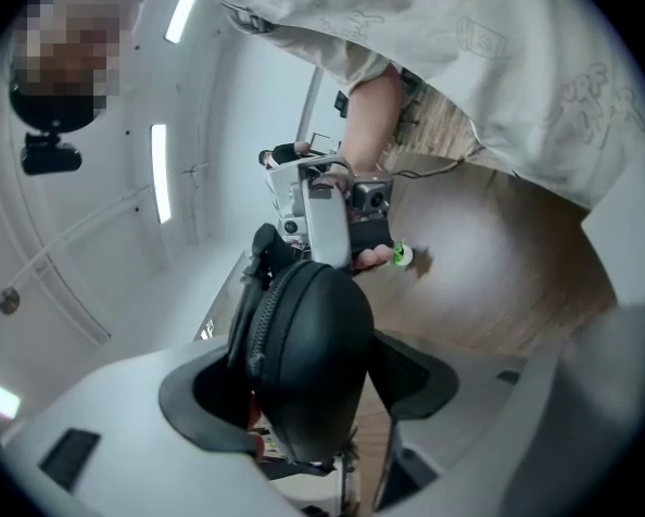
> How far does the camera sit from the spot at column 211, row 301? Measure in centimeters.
225.0 centimeters or so.
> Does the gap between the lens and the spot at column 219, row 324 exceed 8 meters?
no
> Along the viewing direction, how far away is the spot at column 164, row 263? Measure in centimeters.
Roughly 218.2 centimeters from the viewpoint.
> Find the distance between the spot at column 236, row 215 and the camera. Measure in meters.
That's 3.079 meters.
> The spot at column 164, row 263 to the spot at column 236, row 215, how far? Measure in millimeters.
Around 1666 millimeters.
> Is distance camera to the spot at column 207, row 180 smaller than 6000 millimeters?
yes
